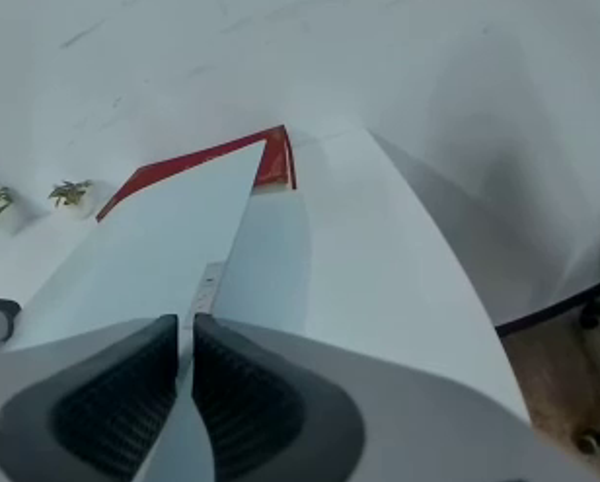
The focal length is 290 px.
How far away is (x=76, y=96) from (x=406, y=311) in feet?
1.81

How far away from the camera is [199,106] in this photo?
0.41 metres

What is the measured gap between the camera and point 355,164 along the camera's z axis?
395 mm

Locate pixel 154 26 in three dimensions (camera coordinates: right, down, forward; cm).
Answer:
(-19.2, -30.9, 31.3)

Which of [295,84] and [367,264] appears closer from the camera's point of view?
[367,264]

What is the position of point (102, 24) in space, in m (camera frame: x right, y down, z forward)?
(-0.279, -0.324, 0.292)

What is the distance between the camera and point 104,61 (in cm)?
33.1

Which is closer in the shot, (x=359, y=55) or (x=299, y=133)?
(x=359, y=55)

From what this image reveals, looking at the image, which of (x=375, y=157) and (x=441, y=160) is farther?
(x=441, y=160)

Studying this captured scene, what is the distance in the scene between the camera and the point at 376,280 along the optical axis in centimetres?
26.8

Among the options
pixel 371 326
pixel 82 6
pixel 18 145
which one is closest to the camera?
pixel 371 326

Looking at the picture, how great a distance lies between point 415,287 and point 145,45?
0.46 m

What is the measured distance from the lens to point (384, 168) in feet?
1.23

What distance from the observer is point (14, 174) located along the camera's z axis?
440 millimetres

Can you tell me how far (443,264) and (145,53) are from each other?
46.0 cm

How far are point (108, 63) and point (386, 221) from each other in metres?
0.46

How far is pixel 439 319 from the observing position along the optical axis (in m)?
0.23

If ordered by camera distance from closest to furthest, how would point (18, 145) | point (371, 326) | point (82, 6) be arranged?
1. point (371, 326)
2. point (82, 6)
3. point (18, 145)

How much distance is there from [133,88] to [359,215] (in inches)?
15.15

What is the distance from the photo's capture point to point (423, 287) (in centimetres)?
25.2

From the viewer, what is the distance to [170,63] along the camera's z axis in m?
0.35

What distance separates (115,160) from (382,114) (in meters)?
0.47

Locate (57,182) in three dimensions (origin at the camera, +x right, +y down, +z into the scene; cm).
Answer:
(-50.0, -10.3, 46.7)
